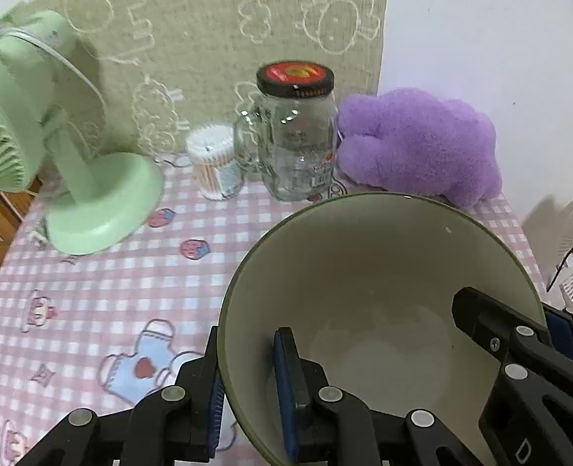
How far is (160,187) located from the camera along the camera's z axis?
35.4 cm

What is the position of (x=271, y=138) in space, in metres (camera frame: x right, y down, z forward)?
(-0.013, -0.091, 0.284)

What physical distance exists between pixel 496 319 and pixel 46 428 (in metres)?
0.340

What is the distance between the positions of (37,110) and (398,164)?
371 mm

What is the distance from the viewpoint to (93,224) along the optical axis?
0.979 feet

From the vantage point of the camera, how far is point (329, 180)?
34.1cm

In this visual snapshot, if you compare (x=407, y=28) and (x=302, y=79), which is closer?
(x=302, y=79)

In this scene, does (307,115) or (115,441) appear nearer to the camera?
(115,441)

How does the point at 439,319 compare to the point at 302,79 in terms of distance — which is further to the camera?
the point at 302,79

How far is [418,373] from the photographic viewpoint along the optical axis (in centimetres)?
13.1

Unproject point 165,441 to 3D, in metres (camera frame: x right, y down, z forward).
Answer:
(-0.027, 0.049, 0.056)

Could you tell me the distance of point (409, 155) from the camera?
31.2 cm

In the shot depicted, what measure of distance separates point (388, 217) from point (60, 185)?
42.2 centimetres

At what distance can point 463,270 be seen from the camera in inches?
4.87

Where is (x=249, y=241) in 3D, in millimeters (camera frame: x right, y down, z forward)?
(-38, 9, 307)

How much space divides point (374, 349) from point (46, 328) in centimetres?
31.0

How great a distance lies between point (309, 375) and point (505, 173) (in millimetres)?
544

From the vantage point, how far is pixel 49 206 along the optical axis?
1.053 ft

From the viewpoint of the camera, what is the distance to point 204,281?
0.912 feet

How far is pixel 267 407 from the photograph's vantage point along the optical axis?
0.309ft

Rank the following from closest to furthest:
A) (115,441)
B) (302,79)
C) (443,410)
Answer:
(115,441), (443,410), (302,79)

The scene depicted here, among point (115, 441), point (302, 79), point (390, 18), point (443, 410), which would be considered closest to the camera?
point (115, 441)

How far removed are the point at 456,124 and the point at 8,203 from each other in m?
0.788
